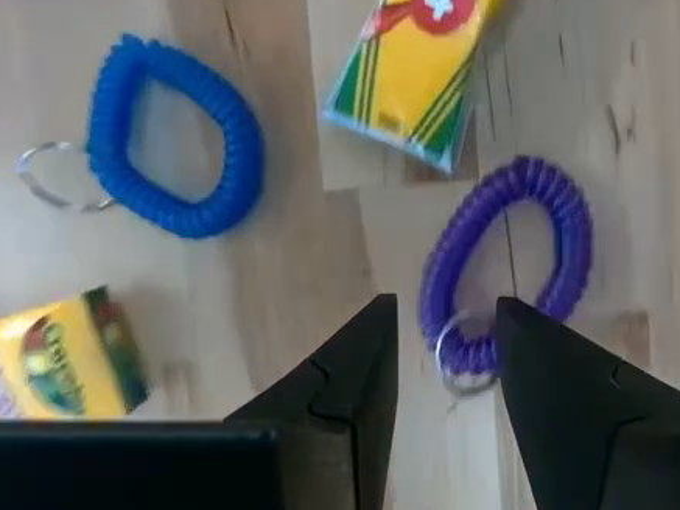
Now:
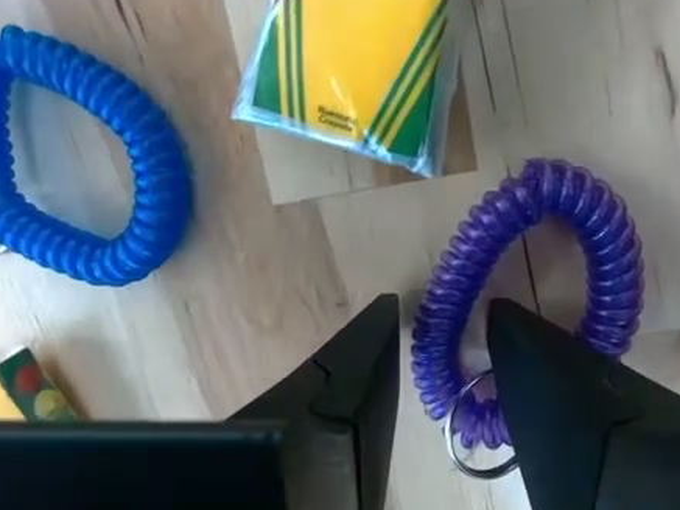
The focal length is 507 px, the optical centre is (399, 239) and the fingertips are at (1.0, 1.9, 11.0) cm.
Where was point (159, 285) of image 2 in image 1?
[221, 245]
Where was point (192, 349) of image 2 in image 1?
[238, 298]
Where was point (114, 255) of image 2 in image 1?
[199, 214]
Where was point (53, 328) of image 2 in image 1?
[127, 273]
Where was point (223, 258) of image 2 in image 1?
[277, 229]
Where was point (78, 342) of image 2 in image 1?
[144, 287]
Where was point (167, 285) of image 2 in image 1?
[227, 246]
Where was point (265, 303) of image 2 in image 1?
[305, 266]
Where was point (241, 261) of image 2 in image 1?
[292, 232]
